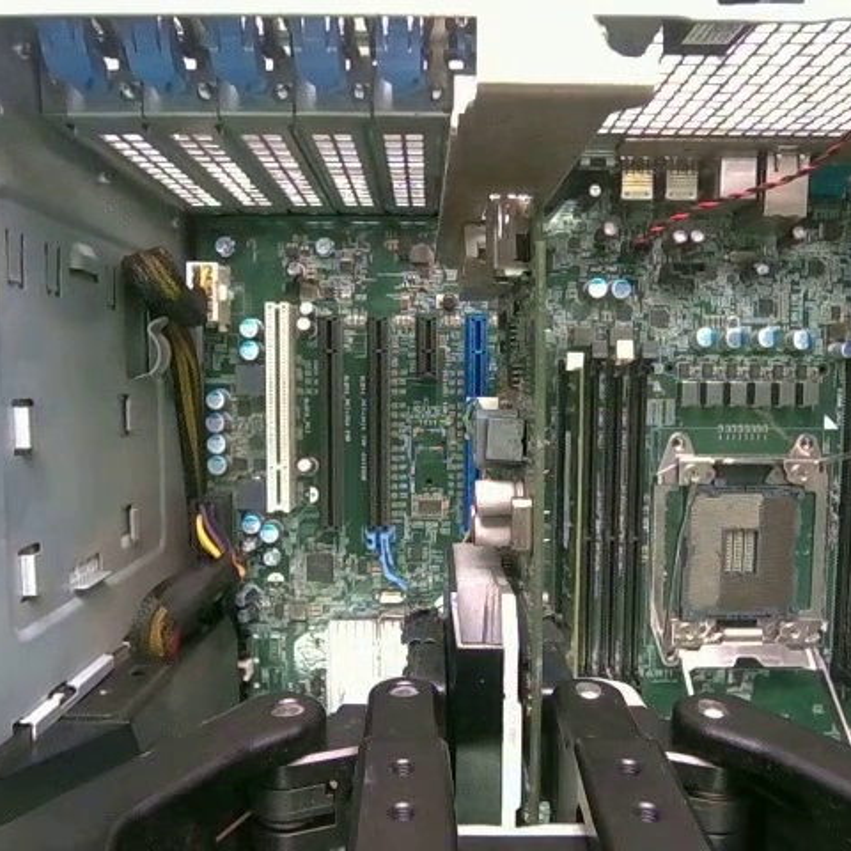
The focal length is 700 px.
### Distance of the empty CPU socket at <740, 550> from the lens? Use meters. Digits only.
0.30

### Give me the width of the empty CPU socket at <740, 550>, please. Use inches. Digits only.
2

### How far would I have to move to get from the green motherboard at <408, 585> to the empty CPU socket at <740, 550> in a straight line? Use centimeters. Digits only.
14

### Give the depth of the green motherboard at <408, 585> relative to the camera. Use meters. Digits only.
0.30

